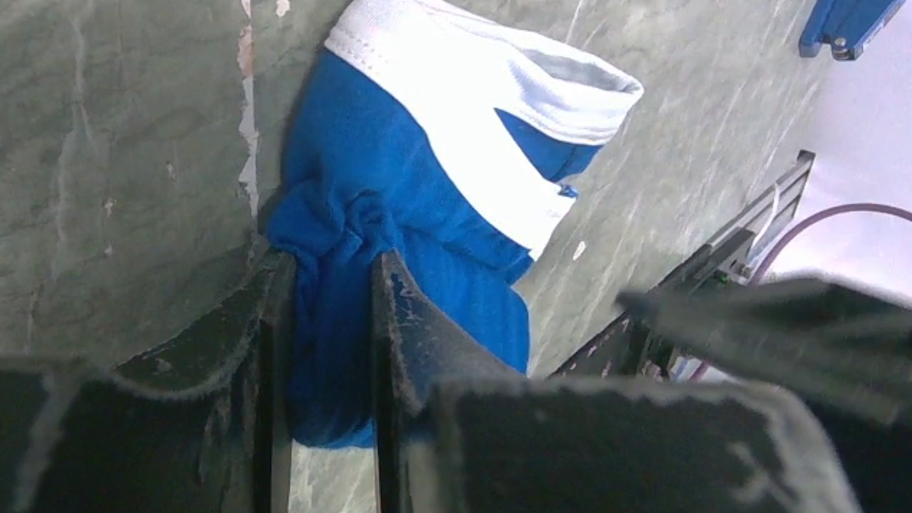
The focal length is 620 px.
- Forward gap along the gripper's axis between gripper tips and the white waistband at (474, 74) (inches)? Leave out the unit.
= 1.4
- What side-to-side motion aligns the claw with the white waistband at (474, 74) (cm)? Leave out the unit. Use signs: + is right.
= 3.3
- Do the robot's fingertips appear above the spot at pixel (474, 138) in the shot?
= No
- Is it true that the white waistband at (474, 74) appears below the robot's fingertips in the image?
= No
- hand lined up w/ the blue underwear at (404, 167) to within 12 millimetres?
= No
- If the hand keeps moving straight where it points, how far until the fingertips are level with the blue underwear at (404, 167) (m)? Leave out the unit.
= 0.008
